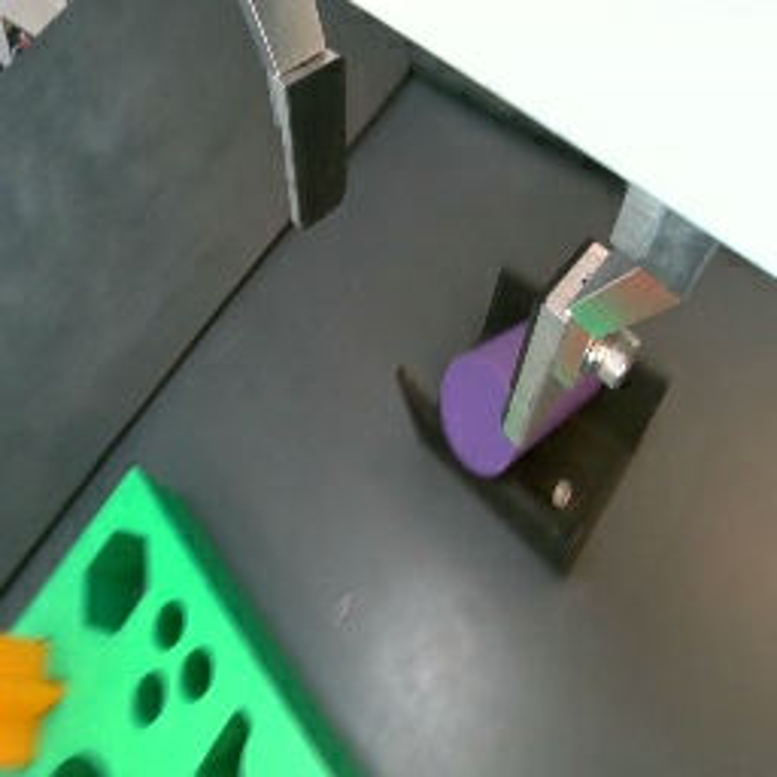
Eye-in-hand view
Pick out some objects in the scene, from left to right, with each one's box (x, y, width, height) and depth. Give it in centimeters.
green shape sorter board: [12, 470, 343, 307]; 28.4 cm
black metal bracket: [398, 270, 270, 304]; 29.6 cm
purple cylinder: [440, 322, 161, 155]; 24.8 cm

